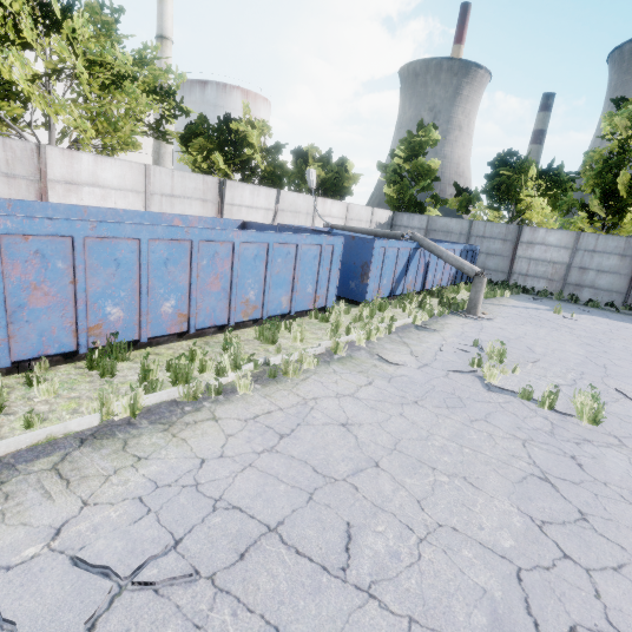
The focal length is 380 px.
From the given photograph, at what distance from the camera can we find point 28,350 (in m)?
5.62

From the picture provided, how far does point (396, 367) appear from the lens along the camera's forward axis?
307 inches

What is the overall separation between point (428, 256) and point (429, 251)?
1.45m

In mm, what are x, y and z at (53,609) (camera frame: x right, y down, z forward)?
(-1775, 1984, 2605)

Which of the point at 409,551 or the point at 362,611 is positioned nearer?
the point at 362,611

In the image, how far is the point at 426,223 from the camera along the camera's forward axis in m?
25.6

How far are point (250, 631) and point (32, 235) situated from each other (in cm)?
542

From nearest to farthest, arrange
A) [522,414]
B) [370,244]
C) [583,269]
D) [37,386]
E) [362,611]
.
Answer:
1. [362,611]
2. [37,386]
3. [522,414]
4. [370,244]
5. [583,269]

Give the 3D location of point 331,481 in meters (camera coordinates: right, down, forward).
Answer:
(0.18, 1.84, 4.19)

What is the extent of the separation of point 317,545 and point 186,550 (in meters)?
1.11

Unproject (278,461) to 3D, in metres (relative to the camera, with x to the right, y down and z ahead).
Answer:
(-0.43, 1.70, 4.43)

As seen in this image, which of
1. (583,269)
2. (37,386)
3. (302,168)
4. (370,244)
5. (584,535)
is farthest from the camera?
(302,168)

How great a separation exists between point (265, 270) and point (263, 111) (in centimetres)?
5131

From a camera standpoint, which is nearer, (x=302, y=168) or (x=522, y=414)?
(x=522, y=414)

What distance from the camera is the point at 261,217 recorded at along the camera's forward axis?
17318 mm

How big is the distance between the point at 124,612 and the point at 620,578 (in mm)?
4183

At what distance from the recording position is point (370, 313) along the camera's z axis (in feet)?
37.0

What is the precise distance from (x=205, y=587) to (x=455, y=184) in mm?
30707

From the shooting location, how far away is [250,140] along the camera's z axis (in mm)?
17941

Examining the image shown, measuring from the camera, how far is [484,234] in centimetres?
2319

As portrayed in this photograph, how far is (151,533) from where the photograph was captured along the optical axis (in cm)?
326

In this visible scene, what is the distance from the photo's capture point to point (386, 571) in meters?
3.19

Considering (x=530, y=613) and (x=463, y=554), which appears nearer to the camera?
(x=530, y=613)
